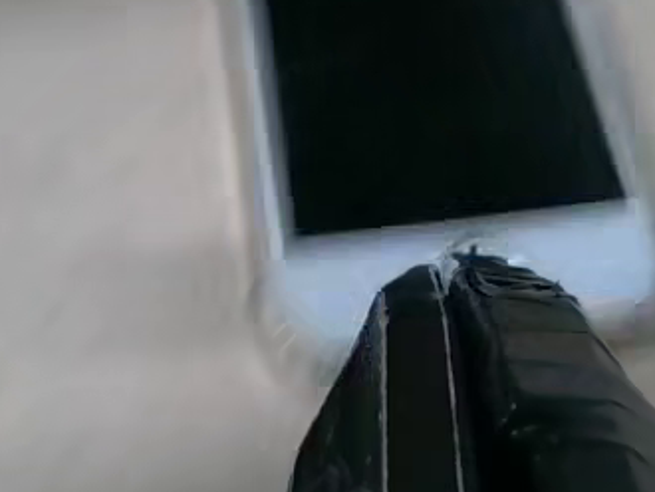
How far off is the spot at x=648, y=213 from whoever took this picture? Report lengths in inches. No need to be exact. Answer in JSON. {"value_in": 5}
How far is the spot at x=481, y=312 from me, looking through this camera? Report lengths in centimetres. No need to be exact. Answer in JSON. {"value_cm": 7}
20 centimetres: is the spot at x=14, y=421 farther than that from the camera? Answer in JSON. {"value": false}
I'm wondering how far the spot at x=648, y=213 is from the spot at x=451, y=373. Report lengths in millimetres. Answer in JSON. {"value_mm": 62}
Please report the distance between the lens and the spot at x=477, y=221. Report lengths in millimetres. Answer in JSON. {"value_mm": 112}
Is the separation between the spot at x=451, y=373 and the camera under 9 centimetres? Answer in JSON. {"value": true}
